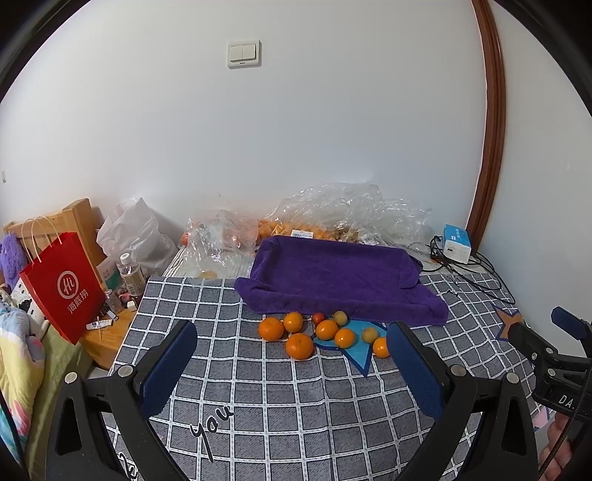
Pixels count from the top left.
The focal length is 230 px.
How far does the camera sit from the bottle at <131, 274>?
46.7 cm
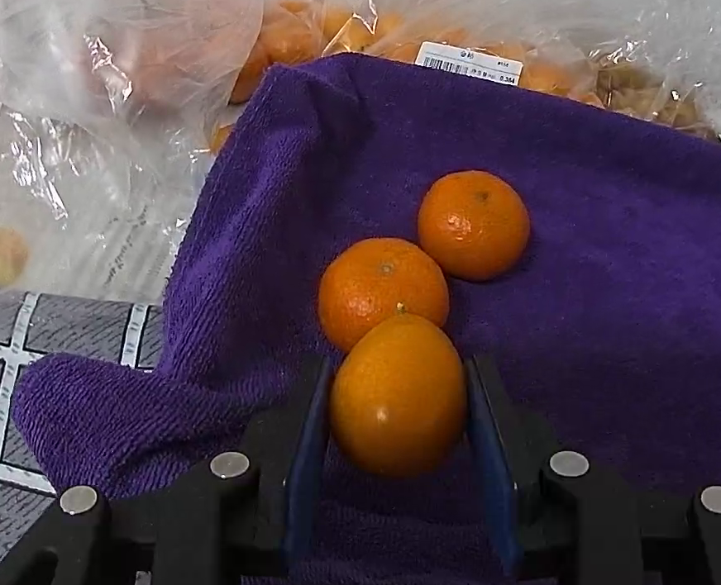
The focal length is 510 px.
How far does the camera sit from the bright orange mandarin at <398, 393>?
10.4 cm
